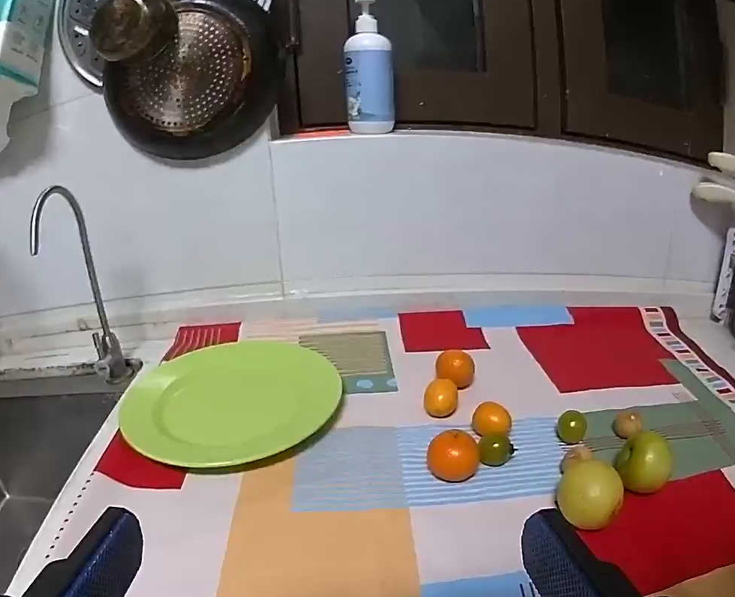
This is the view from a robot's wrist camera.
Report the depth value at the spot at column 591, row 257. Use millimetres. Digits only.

614

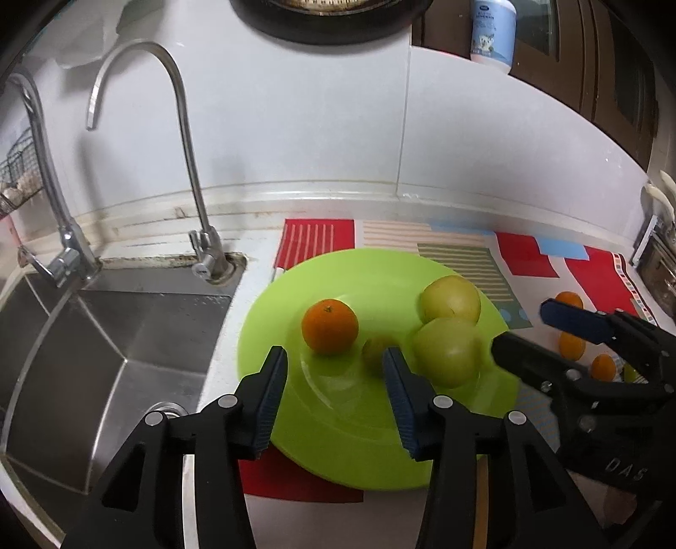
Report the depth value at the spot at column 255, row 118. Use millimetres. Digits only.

248

